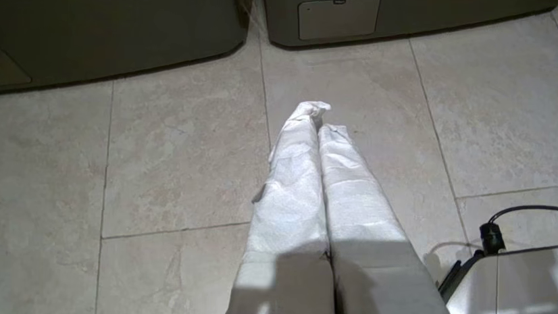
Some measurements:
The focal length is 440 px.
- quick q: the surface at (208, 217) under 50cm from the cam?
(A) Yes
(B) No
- B
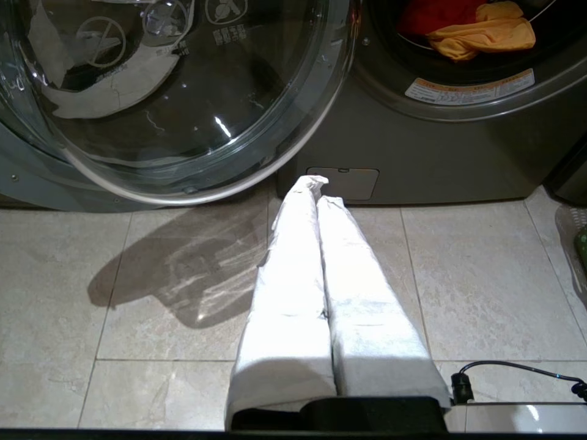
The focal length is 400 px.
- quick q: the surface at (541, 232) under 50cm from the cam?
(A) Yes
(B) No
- B
